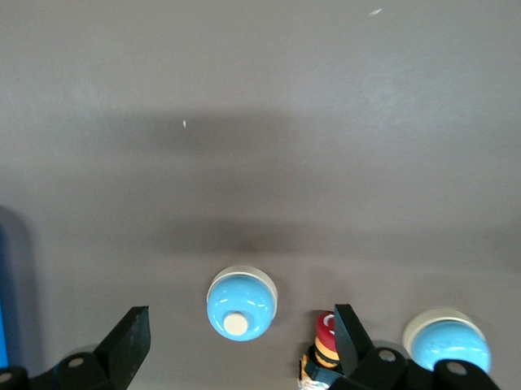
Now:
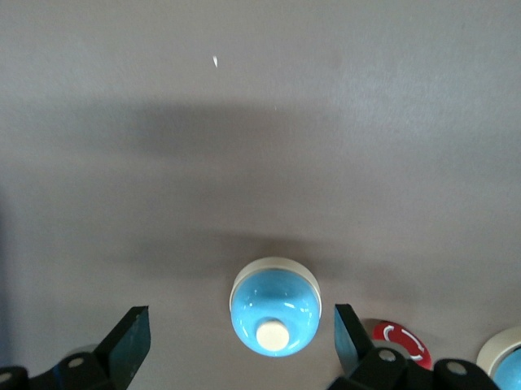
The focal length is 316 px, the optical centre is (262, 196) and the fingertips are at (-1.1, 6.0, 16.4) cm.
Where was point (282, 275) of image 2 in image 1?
[247, 279]
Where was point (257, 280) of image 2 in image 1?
[227, 283]
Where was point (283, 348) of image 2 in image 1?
[243, 333]
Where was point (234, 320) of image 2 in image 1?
[208, 310]
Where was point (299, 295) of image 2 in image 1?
[258, 294]
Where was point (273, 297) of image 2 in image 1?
[238, 296]
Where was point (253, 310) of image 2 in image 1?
[222, 305]
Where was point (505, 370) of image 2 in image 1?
[417, 343]
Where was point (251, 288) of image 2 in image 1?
[222, 289]
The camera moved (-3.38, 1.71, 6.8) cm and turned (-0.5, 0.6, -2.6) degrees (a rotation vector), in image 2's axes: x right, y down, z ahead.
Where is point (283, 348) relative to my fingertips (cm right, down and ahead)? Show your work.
Match in image 1: (243, 333)
Lens distortion: small
With the camera's turn undone = (243, 333) rotated by (0.5, -0.6, 2.6) degrees = (234, 329)
Parallax in x = 234 - 283 = -49 px
Pixels from centre = 234 - 262 = -28 px
Depth = (focal length * move right - pixels from centre * move ahead) / parallax = (316 * (-3.38) - (-28) * 6.8) / (-49) = (-1068.08 - (-190.4)) / (-49) = -877.68 / (-49) = 17.9 cm
Right of the camera = (x - centre x) * depth / focal length = (283 - 262) * 17.9 / 316 = 1.2 cm
Down from the camera = (y - centre y) * depth / focal length = (348 - 196) * 17.9 / 316 = 8.6 cm
Offset = (right, down, depth) - fingertips = (1.2, 8.6, 17.9) - (-1.1, 6.0, 16.4) = (2.3, 2.6, 1.5) cm
Between the fingers? no
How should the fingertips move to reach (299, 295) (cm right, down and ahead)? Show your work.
Match in image 1: (258, 294)
Lens distortion: small
With the camera's turn undone = (258, 294) rotated by (0.5, -0.6, 2.6) degrees = (250, 291)
Parallax in x = 250 - 299 = -49 px
Pixels from centre = 250 - 262 = -12 px
Depth = (focal length * move right - pixels from centre * move ahead) / parallax = (316 * (-3.38) - (-12) * 6.8) / (-49) = (-1068.08 - (-81.6)) / (-49) = -986.48 / (-49) = 20.1 cm
Right of the camera = (x - centre x) * depth / focal length = (299 - 262) * 20.1 / 316 = 2.4 cm
Down from the camera = (y - centre y) * depth / focal length = (295 - 196) * 20.1 / 316 = 6.3 cm
Offset = (right, down, depth) - fingertips = (2.4, 6.3, 20.1) - (-1.1, 6.0, 16.4) = (3.5, 0.3, 3.7) cm
Between the fingers? no
